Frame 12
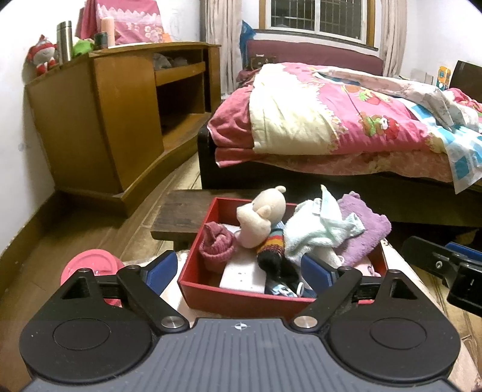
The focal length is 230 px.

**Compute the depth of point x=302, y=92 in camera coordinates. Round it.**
20 inches

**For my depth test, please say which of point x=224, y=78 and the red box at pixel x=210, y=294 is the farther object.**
Point x=224, y=78

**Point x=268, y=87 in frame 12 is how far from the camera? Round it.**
22 inches

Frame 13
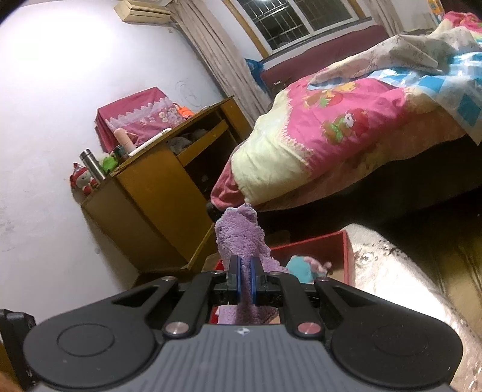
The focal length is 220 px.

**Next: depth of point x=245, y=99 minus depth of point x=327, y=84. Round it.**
71 inches

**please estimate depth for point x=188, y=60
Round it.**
87 inches

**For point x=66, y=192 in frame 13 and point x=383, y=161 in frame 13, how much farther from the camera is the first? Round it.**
20 inches

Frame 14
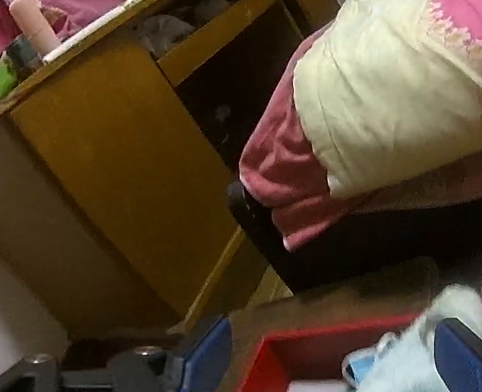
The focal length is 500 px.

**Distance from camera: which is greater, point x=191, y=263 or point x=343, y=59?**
Point x=191, y=263

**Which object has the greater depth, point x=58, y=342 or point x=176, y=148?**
Point x=58, y=342

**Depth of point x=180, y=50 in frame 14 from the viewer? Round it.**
41 inches

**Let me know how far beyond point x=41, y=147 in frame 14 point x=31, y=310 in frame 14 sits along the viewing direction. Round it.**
15 inches

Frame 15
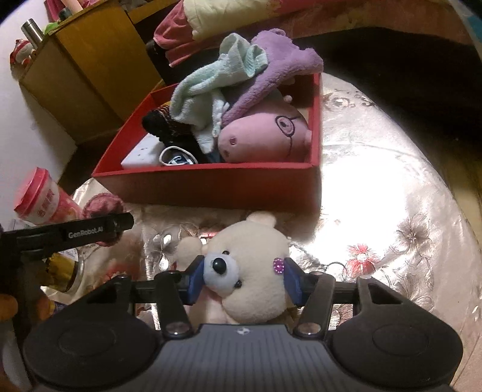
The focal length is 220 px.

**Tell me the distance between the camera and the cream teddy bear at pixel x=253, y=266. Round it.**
5 inches

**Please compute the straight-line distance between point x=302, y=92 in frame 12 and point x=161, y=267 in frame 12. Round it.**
21 inches

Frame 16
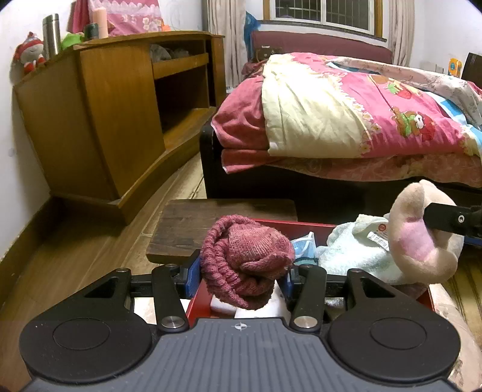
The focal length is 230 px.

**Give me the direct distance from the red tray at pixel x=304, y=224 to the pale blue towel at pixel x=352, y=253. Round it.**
4 inches

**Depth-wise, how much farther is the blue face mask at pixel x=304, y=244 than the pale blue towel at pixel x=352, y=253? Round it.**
3 inches

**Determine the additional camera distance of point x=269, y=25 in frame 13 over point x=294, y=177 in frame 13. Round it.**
69 inches

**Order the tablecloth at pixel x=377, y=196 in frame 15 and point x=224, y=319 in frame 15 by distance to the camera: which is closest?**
Point x=224, y=319 in frame 15

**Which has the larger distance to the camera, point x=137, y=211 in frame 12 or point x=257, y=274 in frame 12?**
Point x=137, y=211 in frame 12

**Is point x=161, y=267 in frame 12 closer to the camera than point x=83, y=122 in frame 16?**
Yes

